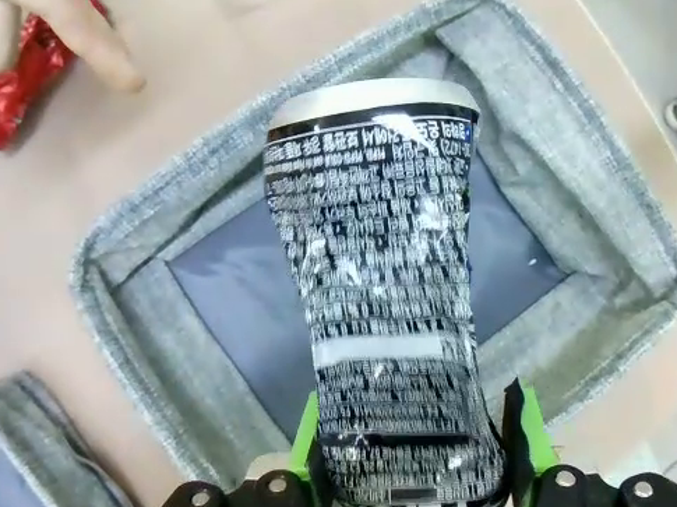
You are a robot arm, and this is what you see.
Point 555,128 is 7 cm above the table.
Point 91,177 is 0 cm above the table.
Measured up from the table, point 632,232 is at 7 cm.
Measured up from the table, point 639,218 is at 8 cm.
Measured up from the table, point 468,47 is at 6 cm.
